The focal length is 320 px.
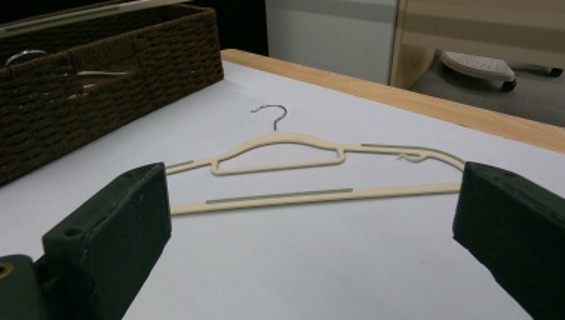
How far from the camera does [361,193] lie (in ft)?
1.056

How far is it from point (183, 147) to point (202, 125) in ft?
0.179

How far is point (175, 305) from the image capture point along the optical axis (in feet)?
0.813

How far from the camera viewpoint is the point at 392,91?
533 mm

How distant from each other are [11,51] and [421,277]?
687 mm

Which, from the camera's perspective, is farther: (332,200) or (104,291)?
(332,200)

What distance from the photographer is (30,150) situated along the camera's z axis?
38.6 centimetres

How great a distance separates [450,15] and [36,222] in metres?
1.471

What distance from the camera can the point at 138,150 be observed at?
42.0cm

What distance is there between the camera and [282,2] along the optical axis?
169.7 cm

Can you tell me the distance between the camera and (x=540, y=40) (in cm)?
112.7

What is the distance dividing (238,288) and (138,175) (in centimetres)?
19.7

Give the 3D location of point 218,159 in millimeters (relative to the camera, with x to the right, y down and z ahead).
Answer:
(-76, -1, 386)

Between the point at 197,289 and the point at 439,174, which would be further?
the point at 439,174

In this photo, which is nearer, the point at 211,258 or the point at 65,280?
the point at 65,280

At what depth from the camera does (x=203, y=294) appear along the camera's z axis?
0.833 ft

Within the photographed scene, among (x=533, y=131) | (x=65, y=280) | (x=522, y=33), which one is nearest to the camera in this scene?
(x=65, y=280)

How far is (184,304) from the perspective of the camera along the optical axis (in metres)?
0.248

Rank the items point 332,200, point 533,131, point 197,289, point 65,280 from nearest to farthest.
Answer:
point 65,280 → point 197,289 → point 332,200 → point 533,131

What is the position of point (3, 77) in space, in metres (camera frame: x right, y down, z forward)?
(-0.303, -0.090, 0.347)

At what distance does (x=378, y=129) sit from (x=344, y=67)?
4.460 feet

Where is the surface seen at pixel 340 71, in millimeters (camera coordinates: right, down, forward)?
(309, -471, 1713)

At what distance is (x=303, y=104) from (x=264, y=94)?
2.98 inches
